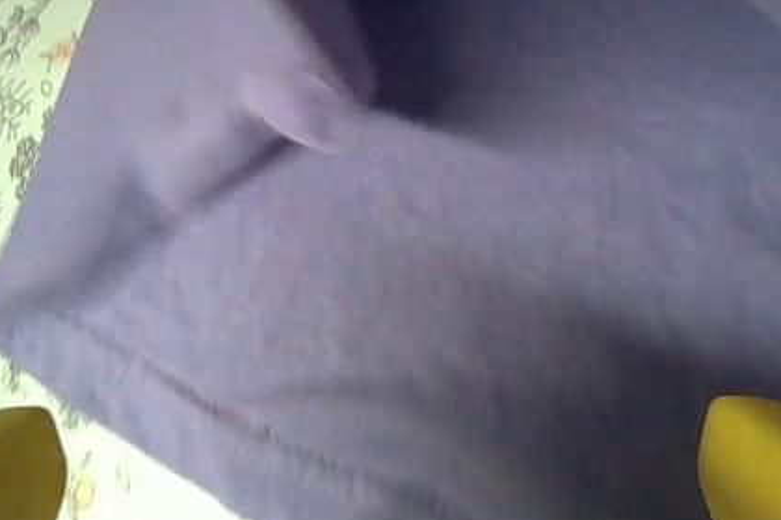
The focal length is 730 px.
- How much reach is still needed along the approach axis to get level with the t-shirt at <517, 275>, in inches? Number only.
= 2.6
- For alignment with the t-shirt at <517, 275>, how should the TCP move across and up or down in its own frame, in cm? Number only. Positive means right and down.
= [3.2, 2.0]
